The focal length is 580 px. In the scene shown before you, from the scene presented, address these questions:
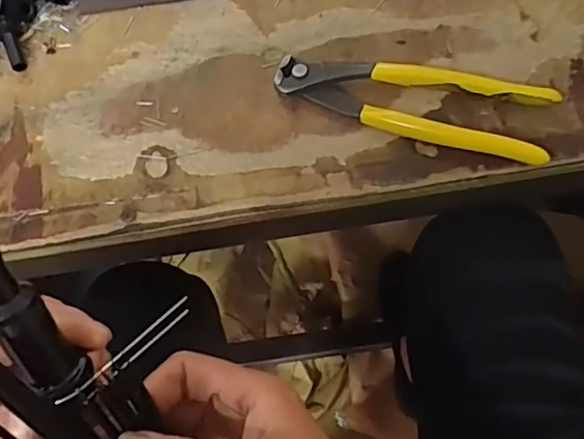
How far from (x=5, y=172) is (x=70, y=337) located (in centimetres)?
19.8

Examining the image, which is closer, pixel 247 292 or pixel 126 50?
pixel 126 50

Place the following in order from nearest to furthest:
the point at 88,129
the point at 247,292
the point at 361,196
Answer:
the point at 361,196, the point at 88,129, the point at 247,292

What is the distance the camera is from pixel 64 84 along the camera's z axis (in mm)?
394

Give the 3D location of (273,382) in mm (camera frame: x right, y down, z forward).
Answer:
(-8, 73, 261)

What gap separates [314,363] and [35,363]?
0.805 meters

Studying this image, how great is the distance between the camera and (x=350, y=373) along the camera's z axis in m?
0.918

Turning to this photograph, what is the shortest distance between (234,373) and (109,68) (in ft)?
0.778

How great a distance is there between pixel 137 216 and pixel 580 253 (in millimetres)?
773

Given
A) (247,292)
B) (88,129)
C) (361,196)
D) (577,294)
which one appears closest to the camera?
(361,196)

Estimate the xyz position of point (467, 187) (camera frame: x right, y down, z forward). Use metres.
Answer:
(0.104, -0.019, 0.345)

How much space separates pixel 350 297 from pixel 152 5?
59.3cm

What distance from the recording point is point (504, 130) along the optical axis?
34.6cm

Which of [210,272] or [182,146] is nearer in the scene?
[182,146]

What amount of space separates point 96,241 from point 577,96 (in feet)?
0.989

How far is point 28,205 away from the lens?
362 millimetres

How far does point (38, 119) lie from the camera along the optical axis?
0.383 metres

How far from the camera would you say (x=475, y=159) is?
13.34 inches

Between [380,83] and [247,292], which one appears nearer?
[380,83]

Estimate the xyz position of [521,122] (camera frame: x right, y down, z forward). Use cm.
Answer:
(13.6, -5.7, 34.6)

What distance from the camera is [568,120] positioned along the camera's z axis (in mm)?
342

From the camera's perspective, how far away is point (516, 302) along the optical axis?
38.6cm

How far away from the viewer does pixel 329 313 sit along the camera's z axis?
929mm
